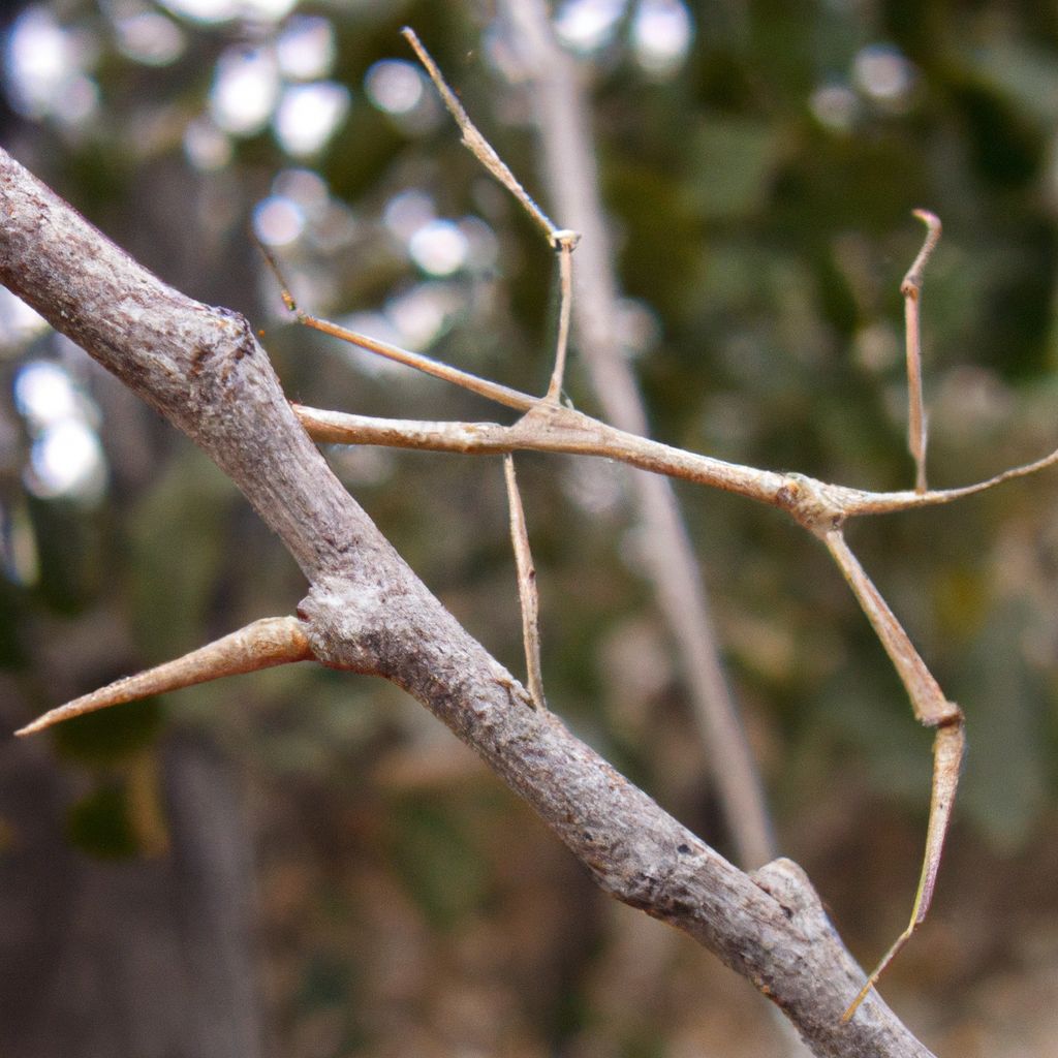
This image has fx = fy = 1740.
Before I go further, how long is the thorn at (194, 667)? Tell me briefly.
Roughly 2.5 cm at its longest.
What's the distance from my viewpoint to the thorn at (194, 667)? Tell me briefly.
The depth is 14.2 cm.
